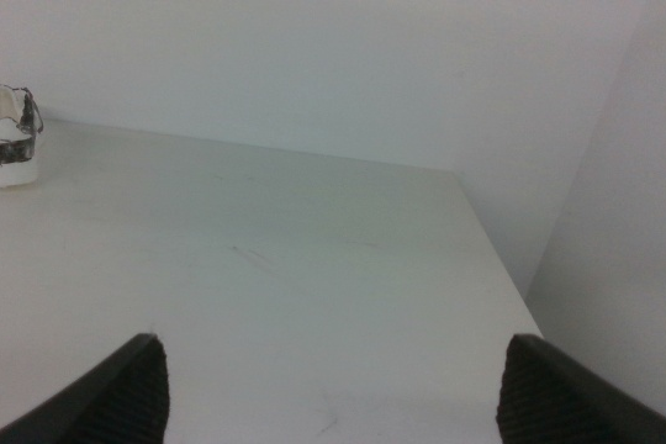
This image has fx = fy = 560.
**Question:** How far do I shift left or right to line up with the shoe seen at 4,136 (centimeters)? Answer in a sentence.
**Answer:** Laterally, the shoe seen at 4,136 lies away from the gripper tips by 25.5 cm to the left.

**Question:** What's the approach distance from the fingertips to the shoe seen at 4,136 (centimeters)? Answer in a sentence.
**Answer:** For the fingertips to be even with the shoe seen at 4,136, the arm must advance 35.0 cm.

